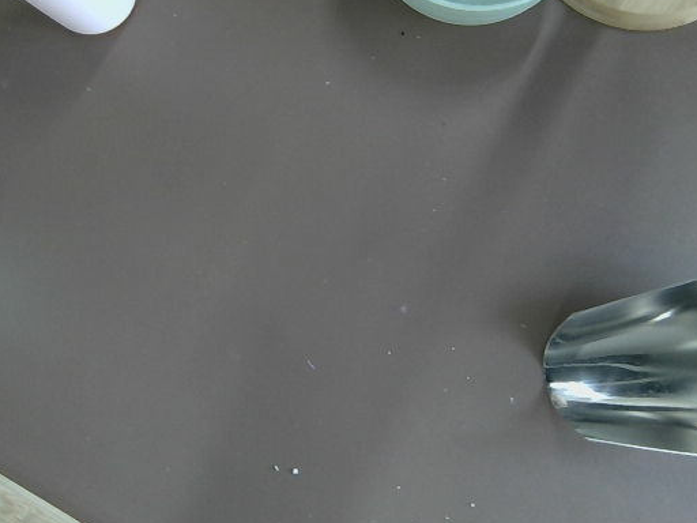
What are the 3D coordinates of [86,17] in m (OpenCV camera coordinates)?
(-0.159, -0.149, 0.384)

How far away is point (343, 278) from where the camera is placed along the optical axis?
0.380 meters

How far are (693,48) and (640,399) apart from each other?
0.222 metres

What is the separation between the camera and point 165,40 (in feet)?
1.335

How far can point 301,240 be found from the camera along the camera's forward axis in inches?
15.14

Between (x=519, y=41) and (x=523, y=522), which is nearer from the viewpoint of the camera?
(x=523, y=522)

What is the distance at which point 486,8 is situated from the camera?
0.336 metres

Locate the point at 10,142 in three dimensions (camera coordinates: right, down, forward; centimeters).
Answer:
(-21.4, -7.6, 40.3)

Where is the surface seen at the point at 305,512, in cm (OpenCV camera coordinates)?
(-2.4, 14.3, 36.4)

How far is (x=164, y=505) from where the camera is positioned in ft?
1.211

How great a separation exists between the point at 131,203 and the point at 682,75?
0.353 m

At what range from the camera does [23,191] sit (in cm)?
39.9

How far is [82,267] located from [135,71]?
0.129 meters

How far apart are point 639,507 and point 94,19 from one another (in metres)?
0.433

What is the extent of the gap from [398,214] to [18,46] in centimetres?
27.0

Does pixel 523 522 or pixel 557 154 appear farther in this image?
pixel 557 154

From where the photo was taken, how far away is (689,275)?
0.370 meters

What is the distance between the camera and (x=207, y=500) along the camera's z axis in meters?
0.368

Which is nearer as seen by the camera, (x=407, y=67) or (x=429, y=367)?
(x=429, y=367)

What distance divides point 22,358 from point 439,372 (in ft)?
0.816

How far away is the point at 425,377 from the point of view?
37.0cm
